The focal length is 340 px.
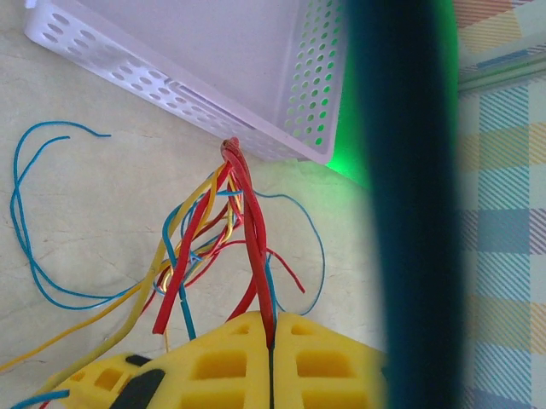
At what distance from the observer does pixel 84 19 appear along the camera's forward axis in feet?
0.572

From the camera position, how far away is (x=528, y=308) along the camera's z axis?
606 mm

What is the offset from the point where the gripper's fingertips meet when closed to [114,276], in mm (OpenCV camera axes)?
(-120, 20, 166)

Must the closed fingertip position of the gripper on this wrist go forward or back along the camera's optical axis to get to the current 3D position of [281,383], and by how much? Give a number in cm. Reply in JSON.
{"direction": "back", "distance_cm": 3.3}

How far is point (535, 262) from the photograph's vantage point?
0.614 meters

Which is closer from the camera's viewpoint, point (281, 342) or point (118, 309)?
point (281, 342)

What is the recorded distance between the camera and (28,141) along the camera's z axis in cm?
22.3

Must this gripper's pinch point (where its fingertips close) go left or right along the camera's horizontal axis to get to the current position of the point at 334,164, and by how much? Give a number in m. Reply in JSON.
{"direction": "right", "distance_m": 0.083}

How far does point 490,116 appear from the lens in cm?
72.2

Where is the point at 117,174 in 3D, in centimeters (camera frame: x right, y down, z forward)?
(-11.9, -2.5, 26.2)

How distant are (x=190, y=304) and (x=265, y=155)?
165 mm

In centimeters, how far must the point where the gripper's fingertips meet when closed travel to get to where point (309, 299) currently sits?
34.2

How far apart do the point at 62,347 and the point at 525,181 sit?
0.788 m

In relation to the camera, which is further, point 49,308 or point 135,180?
point 135,180

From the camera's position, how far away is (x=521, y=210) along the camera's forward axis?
25.44 inches

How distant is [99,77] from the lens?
0.255 metres

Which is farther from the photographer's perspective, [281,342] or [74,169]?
[74,169]

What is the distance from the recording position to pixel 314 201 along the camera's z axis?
433mm

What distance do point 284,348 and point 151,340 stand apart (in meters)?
0.243

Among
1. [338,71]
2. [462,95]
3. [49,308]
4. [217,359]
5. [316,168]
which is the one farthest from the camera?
[462,95]

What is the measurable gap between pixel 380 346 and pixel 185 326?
1.232 feet

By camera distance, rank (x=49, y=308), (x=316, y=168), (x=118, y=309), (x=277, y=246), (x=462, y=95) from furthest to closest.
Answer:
(x=462, y=95)
(x=316, y=168)
(x=277, y=246)
(x=118, y=309)
(x=49, y=308)

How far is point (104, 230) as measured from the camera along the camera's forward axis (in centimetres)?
25.4

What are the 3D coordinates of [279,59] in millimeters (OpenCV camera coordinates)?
(13, -173, 393)

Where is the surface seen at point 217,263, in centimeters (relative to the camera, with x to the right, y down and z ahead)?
(-4.9, 5.7, 32.6)

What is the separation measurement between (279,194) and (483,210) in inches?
20.93

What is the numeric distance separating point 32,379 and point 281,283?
9.48 inches
